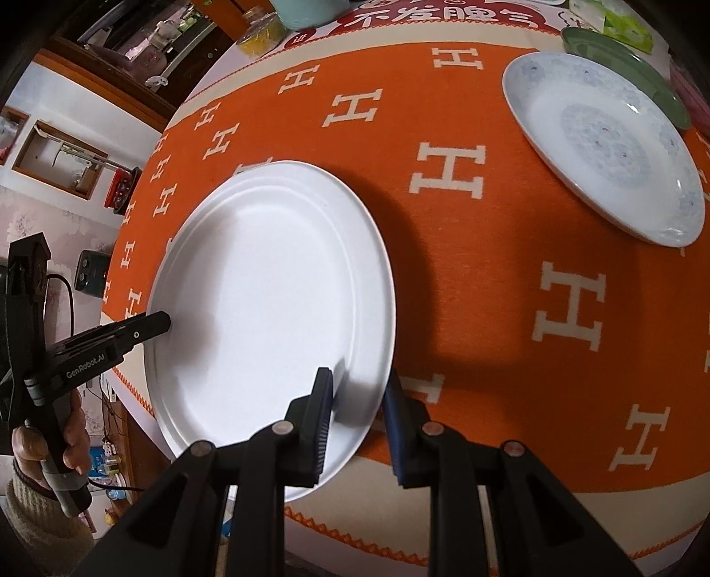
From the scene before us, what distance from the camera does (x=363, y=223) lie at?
12.9 centimetres

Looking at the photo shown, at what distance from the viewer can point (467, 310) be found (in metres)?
0.138

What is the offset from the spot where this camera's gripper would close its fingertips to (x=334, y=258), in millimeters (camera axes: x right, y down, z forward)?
(-13, -62, 15)

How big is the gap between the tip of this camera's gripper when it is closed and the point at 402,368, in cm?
2.9

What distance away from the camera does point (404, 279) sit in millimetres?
153

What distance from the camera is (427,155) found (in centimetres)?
15.9

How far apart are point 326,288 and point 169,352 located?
0.163m

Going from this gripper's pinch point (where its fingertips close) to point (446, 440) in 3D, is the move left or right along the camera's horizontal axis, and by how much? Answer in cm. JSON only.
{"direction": "right", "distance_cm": 2.6}

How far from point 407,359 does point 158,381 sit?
0.209m

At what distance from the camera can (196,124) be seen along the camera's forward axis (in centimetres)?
30.0

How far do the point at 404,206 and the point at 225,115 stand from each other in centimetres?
30.4

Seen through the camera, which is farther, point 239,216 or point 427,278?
point 239,216

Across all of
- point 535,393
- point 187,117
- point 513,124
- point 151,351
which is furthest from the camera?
point 187,117

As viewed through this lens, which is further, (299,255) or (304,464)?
(299,255)

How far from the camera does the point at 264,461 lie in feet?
0.202

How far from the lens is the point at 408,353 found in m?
0.146

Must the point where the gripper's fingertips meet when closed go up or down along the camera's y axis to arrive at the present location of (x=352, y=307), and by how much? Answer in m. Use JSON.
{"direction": "up", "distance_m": 0.035}

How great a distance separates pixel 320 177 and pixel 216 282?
11.3cm

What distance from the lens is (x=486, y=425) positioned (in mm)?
124

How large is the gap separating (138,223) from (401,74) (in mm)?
413

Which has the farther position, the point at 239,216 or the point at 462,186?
the point at 239,216

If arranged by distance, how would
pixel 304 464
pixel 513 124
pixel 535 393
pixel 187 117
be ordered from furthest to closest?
pixel 187 117, pixel 513 124, pixel 535 393, pixel 304 464

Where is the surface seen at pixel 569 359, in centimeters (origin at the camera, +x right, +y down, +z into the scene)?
(11.5, 2.9, 11.2)

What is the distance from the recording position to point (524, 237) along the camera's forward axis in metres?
0.130

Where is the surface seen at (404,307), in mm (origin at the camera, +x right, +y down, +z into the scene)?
(27, 1, 150)

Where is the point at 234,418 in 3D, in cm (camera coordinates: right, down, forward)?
(-8.3, 7.8, 16.2)

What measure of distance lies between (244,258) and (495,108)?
220mm
